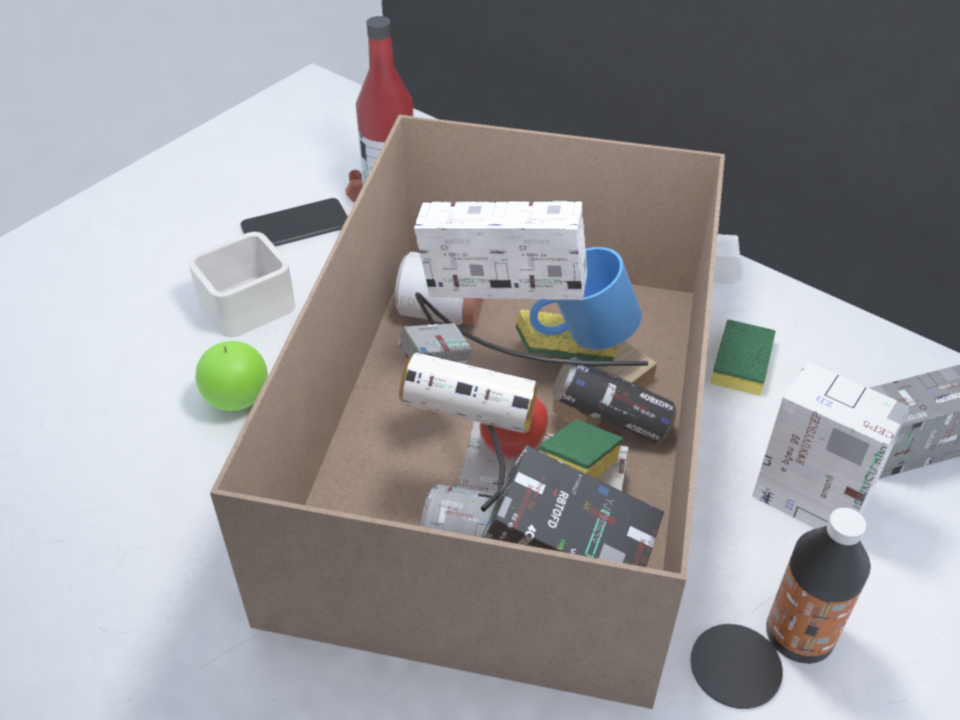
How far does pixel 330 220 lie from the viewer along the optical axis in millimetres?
1479

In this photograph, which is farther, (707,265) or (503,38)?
(503,38)

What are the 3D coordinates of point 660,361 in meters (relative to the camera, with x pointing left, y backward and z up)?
(-0.225, -1.288, -0.002)

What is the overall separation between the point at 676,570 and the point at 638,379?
1.270 feet

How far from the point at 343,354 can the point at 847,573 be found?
0.589m

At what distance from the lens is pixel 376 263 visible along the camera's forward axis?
4.169 feet

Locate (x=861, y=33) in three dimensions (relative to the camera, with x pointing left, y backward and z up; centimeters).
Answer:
(-49.9, -135.4, 42.7)

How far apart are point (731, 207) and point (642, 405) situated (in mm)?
618

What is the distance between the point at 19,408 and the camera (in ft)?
4.052

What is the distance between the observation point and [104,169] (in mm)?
2829

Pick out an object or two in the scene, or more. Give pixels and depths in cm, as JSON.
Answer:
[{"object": "mug", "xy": [600, 310], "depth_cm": 114.2}]

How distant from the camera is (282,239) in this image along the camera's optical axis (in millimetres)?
1448

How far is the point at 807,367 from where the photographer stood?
3.467 feet

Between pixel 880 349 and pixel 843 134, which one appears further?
pixel 843 134

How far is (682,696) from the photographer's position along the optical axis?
97.9cm

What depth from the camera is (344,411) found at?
1229 millimetres

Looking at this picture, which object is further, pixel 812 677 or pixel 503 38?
pixel 503 38

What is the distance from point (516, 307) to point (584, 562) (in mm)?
580
